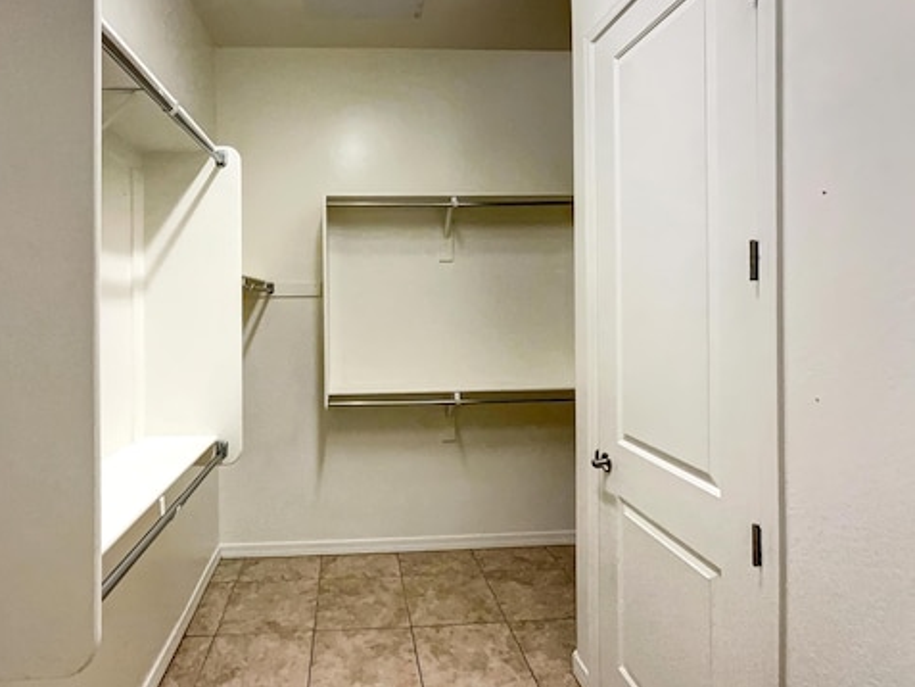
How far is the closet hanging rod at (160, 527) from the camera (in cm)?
123.9
